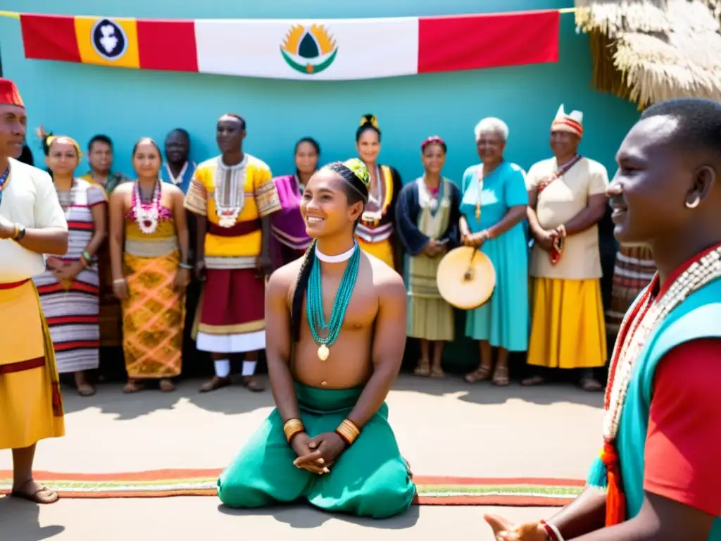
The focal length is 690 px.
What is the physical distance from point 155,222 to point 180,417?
164 centimetres

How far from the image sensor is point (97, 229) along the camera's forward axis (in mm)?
5715

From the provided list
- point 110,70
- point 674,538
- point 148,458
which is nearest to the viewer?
point 674,538

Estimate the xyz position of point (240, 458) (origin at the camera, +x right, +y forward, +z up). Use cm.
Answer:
(-59, 339, -92)

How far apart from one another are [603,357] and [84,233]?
4409mm

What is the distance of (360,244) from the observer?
612cm

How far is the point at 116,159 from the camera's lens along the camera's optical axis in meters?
7.05

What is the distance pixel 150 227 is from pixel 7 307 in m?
2.39

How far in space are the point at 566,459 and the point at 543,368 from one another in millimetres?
2141

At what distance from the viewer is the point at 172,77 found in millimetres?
6941

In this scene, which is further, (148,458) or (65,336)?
(65,336)

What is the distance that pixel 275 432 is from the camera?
11.3ft

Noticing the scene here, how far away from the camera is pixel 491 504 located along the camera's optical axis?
334cm

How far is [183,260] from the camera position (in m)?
5.80

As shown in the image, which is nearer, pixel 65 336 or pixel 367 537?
pixel 367 537

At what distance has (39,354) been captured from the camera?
3.44 metres

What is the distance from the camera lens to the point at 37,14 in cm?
670

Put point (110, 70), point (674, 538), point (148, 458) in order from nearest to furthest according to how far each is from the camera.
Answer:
point (674, 538)
point (148, 458)
point (110, 70)

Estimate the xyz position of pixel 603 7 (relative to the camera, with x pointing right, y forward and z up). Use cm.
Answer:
(211, 598, 228)

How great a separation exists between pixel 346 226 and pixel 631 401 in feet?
7.18

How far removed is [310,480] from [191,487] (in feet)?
2.10

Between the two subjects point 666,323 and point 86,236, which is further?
point 86,236

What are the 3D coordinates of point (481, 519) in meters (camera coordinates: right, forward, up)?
(0.56, 3.19, -1.15)
